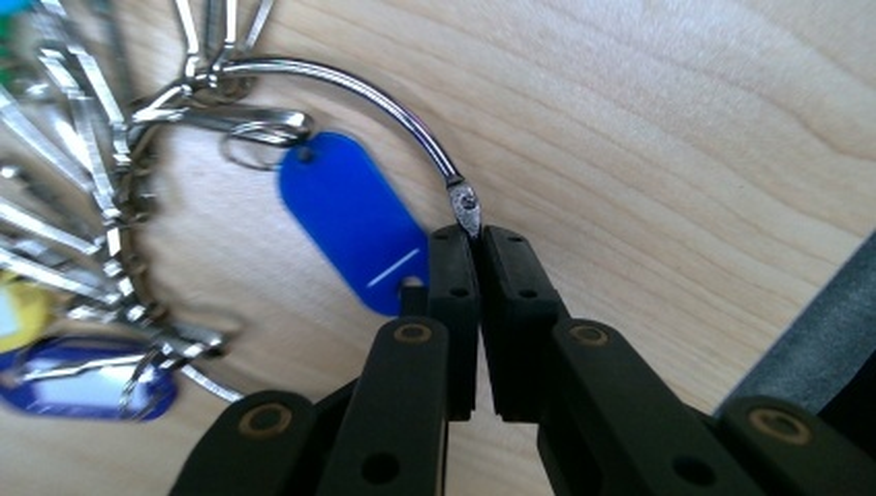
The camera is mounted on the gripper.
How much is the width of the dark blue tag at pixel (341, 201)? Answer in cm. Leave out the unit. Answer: 2.2
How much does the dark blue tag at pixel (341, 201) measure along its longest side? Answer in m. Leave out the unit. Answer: 0.039
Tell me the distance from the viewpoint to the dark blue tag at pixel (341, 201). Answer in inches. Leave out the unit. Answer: 4.1
